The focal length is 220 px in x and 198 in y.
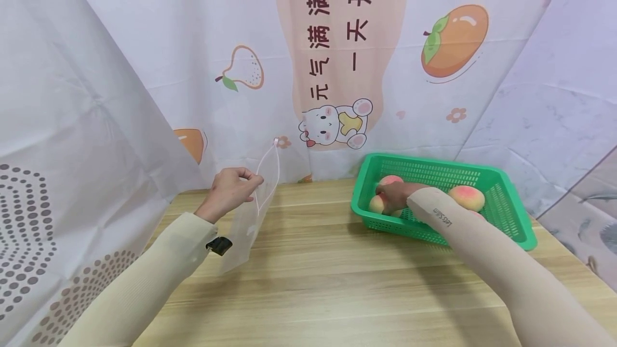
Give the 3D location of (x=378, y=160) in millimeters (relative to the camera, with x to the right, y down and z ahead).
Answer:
(197, -44, 660)

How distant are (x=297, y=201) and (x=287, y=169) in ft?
0.377

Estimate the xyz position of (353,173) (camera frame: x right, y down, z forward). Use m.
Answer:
(0.134, 0.000, 0.720)

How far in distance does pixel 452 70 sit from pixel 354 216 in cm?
45.4

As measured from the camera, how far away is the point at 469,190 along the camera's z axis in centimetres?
55.3

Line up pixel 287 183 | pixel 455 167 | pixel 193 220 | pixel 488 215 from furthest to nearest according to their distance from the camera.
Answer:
pixel 287 183 → pixel 455 167 → pixel 488 215 → pixel 193 220

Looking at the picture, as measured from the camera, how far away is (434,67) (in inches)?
19.81

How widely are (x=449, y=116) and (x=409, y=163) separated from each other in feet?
0.550

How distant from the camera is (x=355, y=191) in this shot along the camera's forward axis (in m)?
0.548

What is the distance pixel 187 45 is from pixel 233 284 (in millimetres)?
540

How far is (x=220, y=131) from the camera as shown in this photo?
1.951 ft

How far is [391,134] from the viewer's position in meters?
0.625

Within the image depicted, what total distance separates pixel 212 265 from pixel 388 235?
0.431m

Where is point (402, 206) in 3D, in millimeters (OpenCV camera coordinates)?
(191, 75, 468)

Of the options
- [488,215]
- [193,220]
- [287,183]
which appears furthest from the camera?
[287,183]

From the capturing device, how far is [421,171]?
25.82 inches

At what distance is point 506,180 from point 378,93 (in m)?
0.383

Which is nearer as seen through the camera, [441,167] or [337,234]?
[337,234]

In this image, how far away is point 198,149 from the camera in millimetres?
572

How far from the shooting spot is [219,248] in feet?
1.165

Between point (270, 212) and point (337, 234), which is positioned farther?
point (270, 212)

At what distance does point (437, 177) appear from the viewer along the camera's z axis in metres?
0.646

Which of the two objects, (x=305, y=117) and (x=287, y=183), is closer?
(x=305, y=117)
